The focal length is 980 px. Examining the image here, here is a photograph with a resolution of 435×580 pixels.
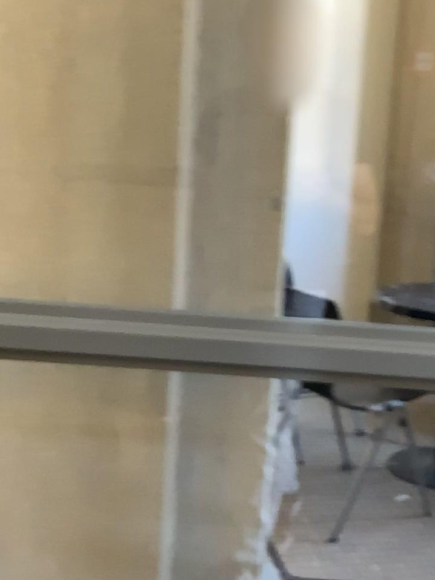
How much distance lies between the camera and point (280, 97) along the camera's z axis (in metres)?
1.86

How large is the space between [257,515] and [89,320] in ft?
2.65

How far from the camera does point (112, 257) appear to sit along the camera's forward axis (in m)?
1.71

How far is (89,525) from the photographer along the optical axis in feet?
5.94

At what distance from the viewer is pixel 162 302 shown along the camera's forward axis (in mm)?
1715

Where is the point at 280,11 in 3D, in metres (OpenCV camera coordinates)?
(0.12, -0.51, 1.77)

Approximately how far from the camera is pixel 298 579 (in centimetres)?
305

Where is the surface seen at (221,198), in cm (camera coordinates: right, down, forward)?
(1, -18, 187)

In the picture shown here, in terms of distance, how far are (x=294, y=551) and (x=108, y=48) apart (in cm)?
205

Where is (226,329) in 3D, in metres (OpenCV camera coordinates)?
(0.01, 0.05, 1.30)

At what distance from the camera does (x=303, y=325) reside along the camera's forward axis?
4.33ft

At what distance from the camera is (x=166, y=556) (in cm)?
199

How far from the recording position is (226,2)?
70.3 inches

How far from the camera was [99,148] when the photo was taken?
1.67 meters
